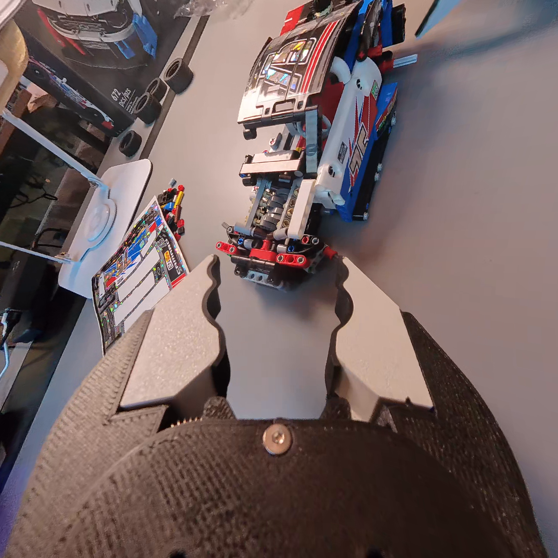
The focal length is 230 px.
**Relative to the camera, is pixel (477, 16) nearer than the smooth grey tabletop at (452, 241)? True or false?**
false

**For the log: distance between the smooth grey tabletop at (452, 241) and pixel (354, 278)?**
roughly 8.0 cm

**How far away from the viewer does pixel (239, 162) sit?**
Approximately 26.0 cm.

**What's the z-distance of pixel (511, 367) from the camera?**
Somewhere near 11.5 cm.

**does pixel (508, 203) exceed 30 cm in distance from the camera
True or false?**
false

